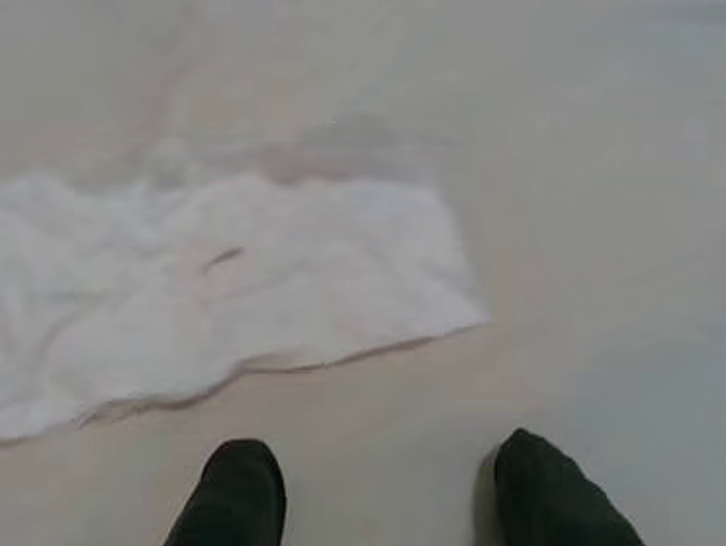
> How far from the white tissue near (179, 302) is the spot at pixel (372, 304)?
0.029 meters
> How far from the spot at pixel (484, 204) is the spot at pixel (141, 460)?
0.066 meters
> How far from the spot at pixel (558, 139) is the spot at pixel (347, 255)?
0.043 meters
